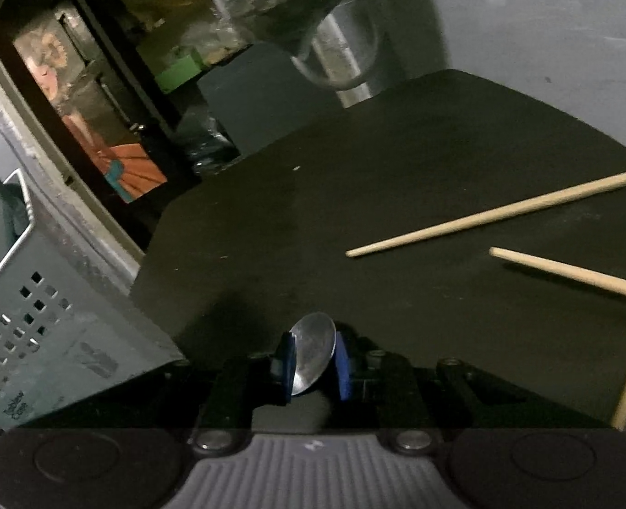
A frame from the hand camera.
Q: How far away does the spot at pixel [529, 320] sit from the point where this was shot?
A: ~13.1cm
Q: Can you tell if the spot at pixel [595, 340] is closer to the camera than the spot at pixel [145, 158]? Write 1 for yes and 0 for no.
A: 1
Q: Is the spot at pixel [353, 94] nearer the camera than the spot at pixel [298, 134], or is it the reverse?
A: the spot at pixel [298, 134]
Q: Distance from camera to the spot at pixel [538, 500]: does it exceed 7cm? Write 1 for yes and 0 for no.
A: 0
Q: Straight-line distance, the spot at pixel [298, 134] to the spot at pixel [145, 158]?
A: ~131.1cm
